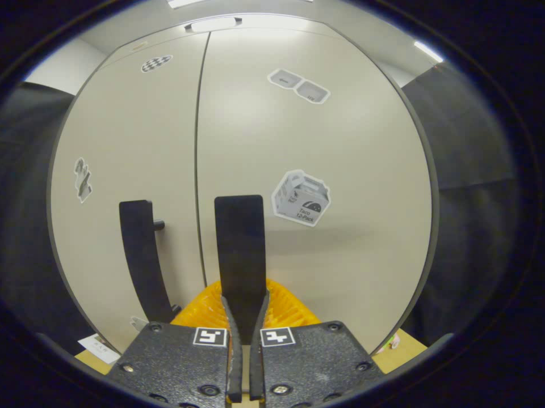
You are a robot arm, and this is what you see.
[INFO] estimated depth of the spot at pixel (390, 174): 16cm
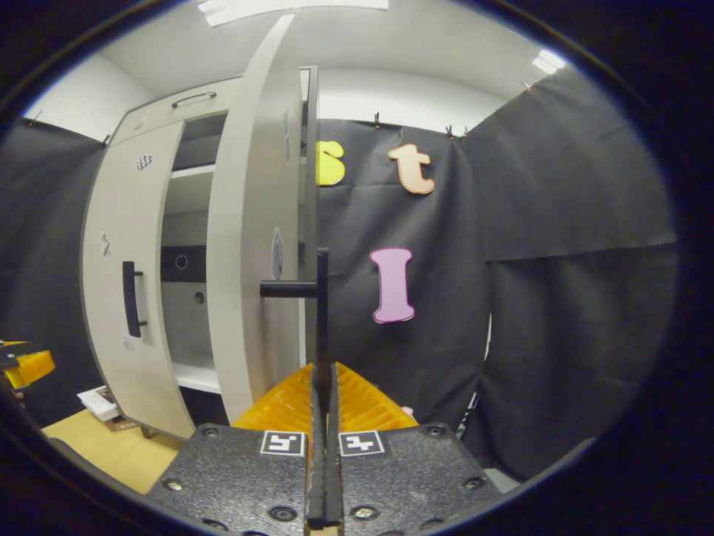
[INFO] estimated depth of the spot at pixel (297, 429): 7cm
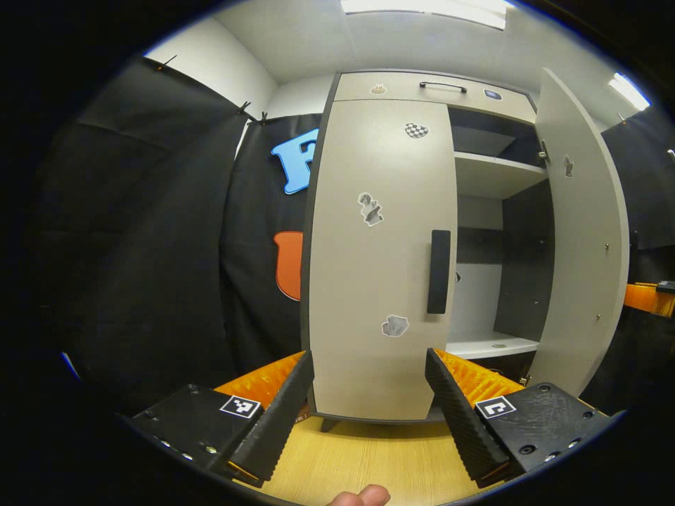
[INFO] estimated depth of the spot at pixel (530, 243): 39cm
